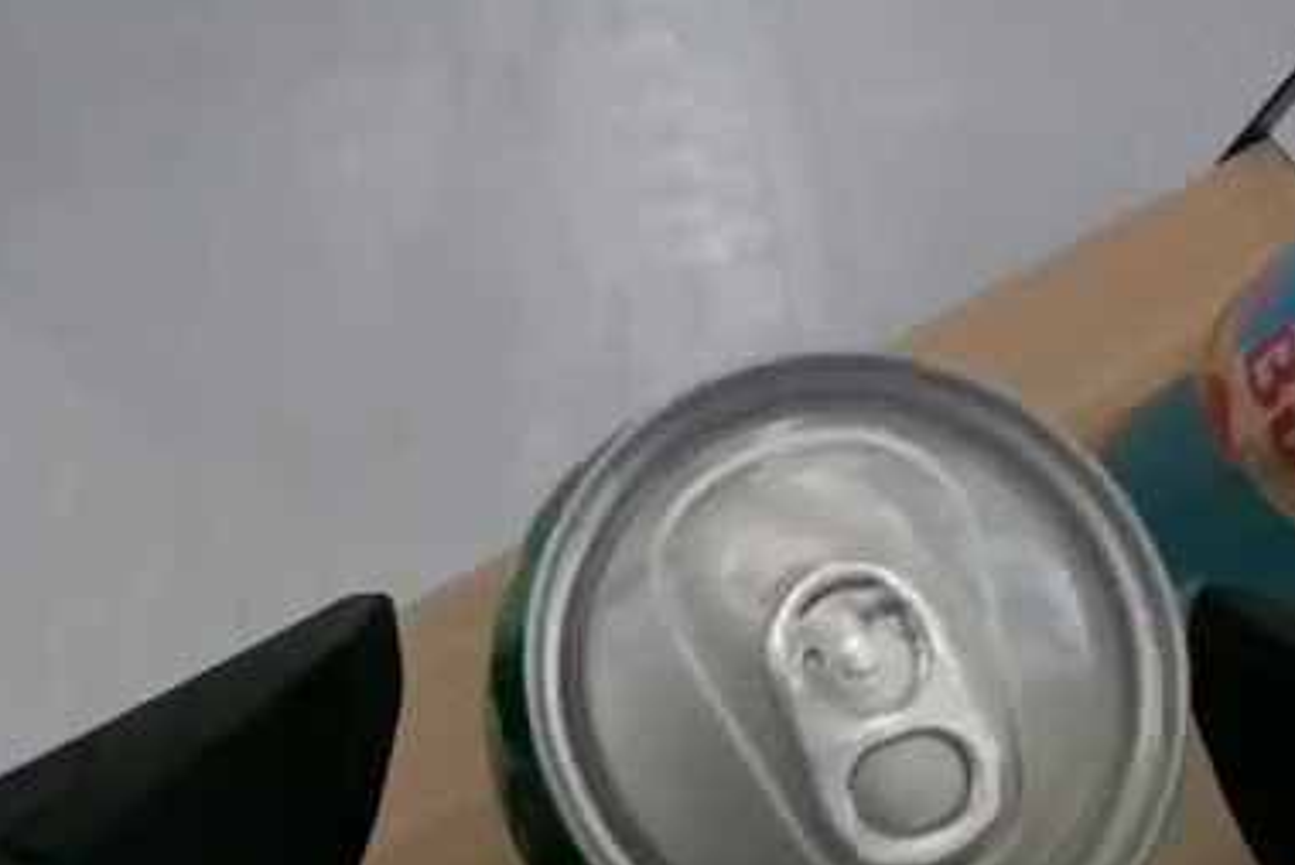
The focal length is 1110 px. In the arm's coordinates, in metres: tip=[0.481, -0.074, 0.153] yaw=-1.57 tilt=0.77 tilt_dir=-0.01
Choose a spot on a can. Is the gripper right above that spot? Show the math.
Can: pixel (842, 668)
Going straight down, the gripper lands at: (801, 663)
Gap right in the image ≈ 0.002 m
Gap up in the image ≈ -0.004 m
Image right, in the arm's axes = (cos(yaw), sin(yaw)) = (cos(-1.57), sin(-1.57)) = (0.001, -1.000)
Image up, in the arm's axes = (-sin(yaw), cos(yaw)) = (1.000, 0.001)
Move = gap right × image right + gap up × image up = 0.002 × (0.001, -1.000) + (-0.004) × (1.000, 0.001) = (-0.004, -0.002) m
Target = tip + move = (0.481, -0.074) + (-0.004, -0.002) = (0.477, -0.076) m
Length of the move = √((-0.004)² + (-0.002)²) = 0.004 m
Lined up (within 0.02 m)? 0.004 < 0.02, so yes
